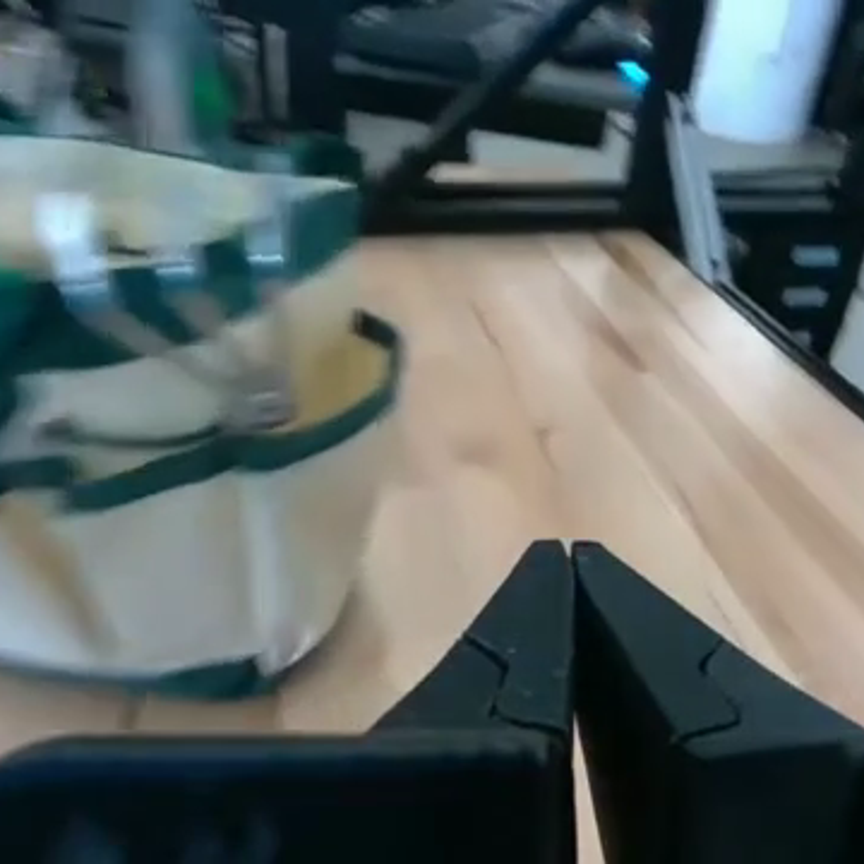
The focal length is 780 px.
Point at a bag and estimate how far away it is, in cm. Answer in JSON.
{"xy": [3, 500], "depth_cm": 17.5}
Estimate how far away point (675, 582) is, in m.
0.317
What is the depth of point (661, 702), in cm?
6.4
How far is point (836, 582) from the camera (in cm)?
32.5
